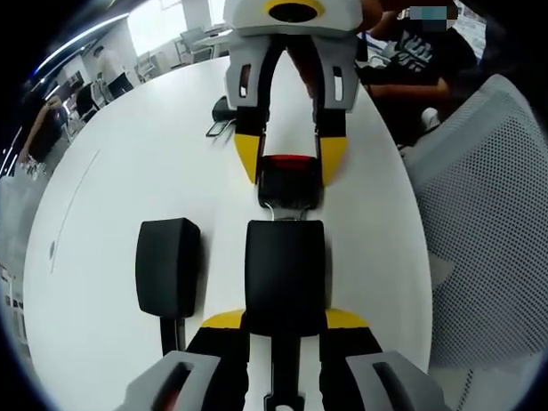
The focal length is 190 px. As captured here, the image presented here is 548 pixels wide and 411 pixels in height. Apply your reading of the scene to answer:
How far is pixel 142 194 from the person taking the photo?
183 millimetres

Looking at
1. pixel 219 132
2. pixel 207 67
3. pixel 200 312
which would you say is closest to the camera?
pixel 200 312

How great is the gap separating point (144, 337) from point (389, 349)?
0.205 meters

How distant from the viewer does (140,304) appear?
0.335ft

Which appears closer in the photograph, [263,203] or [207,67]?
[263,203]

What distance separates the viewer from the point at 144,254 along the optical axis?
0.114 m

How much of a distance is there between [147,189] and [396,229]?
0.867ft

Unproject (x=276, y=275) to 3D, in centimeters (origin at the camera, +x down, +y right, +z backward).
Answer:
(3.9, 0.1, -10.0)

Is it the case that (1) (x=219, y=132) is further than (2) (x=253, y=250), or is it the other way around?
(1) (x=219, y=132)

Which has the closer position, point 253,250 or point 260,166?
point 253,250

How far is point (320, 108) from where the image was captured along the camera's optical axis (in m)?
0.126

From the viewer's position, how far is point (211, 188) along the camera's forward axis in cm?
17.6

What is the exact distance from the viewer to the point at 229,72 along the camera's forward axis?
11.3 centimetres

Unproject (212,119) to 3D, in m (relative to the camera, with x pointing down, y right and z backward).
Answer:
(-0.123, -0.089, -0.240)

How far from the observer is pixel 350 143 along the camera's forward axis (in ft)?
0.645

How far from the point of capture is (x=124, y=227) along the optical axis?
16.3 cm

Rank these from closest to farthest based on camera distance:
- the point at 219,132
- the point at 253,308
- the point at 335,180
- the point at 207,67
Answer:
the point at 253,308 → the point at 335,180 → the point at 219,132 → the point at 207,67

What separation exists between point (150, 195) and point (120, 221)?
0.171 feet

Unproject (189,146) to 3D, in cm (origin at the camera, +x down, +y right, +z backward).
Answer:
(-7.6, -10.6, -21.4)

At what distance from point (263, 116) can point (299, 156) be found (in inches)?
1.76

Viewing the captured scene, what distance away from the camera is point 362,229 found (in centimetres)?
14.4

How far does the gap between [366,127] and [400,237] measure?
153mm

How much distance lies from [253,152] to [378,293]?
0.147 m
